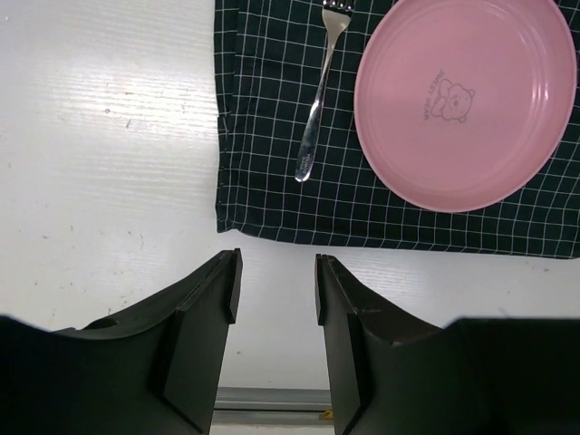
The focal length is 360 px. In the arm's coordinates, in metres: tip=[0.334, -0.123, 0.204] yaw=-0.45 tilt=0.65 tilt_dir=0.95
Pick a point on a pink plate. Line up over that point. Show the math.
Pink plate: pixel (466, 82)
Where the gripper would land: (259, 192)
Gap right in the picture ≈ 0.187 m
Gap up in the picture ≈ 0.099 m
Picture right, in the arm's axes = (cos(yaw), sin(yaw)) = (cos(-0.45), sin(-0.45)) = (0.900, -0.435)
Picture up, in the arm's axes = (-sin(yaw), cos(yaw)) = (0.435, 0.900)
Move = gap right × picture right + gap up × picture up = 0.187 × (0.900, -0.435) + 0.099 × (0.435, 0.900) = (0.211, 0.008) m
Target = tip + move = (0.334, -0.123) + (0.211, 0.008) = (0.545, -0.115) m
Length of the move = √(0.211² + 0.008²) = 0.211 m
Lined up already (within 0.02 m)? 0.211 ≥ 0.02, so no
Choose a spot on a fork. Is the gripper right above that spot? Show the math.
Fork: pixel (339, 14)
Where the gripper would land: (259, 192)
Gap right in the picture ≈ 0.069 m
Gap up in the picture ≈ 0.150 m
Picture right, in the arm's axes = (cos(yaw), sin(yaw)) = (cos(-0.45), sin(-0.45)) = (0.900, -0.435)
Picture up, in the arm's axes = (-sin(yaw), cos(yaw)) = (0.435, 0.900)
Move = gap right × picture right + gap up × picture up = 0.069 × (0.900, -0.435) + 0.150 × (0.435, 0.900) = (0.127, 0.105) m
Target = tip + move = (0.334, -0.123) + (0.127, 0.105) = (0.461, -0.018) m
Length of the move = √(0.127² + 0.105²) = 0.165 m
Lined up (within 0.02 m)? 0.165 ≥ 0.02, so no
